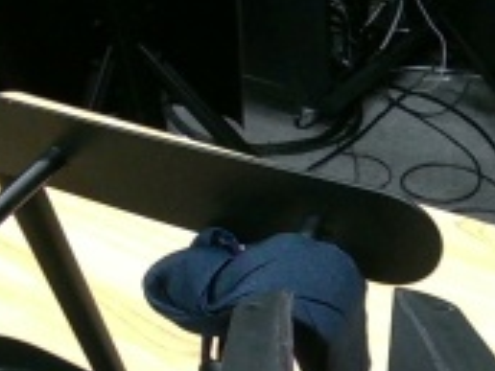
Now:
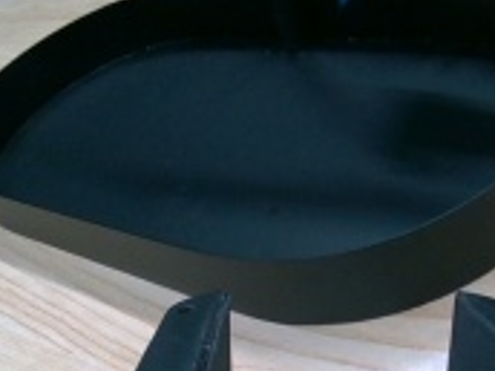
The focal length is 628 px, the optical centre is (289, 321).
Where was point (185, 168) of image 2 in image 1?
out of view
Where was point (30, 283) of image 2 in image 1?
out of view
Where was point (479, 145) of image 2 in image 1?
out of view
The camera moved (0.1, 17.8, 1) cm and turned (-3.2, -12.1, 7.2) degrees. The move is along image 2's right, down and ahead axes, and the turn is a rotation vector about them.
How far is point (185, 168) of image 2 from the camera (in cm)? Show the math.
In image 1: out of view, so can't triangulate
Depth ≈ 26.9 cm
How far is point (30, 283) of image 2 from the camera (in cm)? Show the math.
In image 1: out of view, so can't triangulate
Depth ≈ 25.7 cm
